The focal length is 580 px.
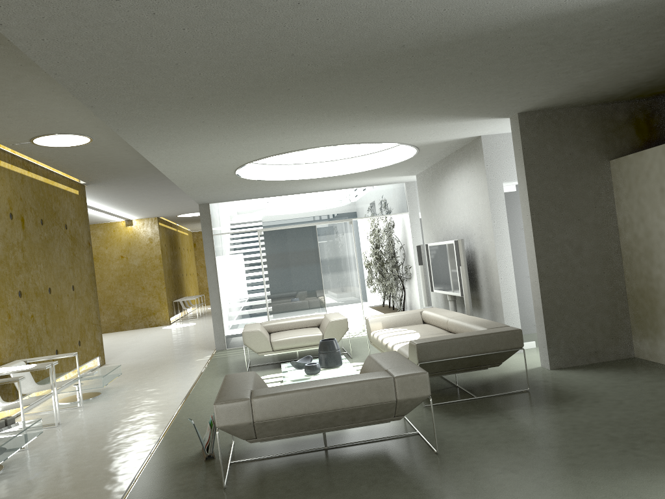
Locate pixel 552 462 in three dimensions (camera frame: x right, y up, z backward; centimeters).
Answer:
(138, -133, -359)

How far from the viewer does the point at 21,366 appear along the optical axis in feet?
20.6

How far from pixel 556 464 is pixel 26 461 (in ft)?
14.1

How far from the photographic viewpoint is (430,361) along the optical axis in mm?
5197

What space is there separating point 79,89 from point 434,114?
3268mm

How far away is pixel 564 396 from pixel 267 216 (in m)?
6.84

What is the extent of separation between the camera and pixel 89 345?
9.81m

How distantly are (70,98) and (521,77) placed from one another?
424cm

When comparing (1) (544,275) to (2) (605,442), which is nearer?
(2) (605,442)

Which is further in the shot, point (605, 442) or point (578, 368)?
point (578, 368)

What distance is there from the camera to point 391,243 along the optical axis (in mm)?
11844

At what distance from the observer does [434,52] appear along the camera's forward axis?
3.81 m

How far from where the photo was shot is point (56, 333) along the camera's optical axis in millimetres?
8391

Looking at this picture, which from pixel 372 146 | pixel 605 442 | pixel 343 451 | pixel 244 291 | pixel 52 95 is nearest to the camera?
pixel 605 442

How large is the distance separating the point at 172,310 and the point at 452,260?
40.4 ft

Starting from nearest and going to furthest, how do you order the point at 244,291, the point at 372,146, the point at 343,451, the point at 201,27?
the point at 201,27 < the point at 343,451 < the point at 372,146 < the point at 244,291

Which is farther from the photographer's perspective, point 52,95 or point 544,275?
point 544,275

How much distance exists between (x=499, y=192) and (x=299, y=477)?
4.53 metres

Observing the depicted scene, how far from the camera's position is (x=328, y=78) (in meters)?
4.10

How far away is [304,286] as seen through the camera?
35.2 feet

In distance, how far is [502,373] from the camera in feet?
19.9

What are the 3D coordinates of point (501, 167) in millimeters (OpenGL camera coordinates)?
(2073, 1003, -7084)

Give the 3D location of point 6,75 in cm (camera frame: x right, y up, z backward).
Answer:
(-277, 148, -489)
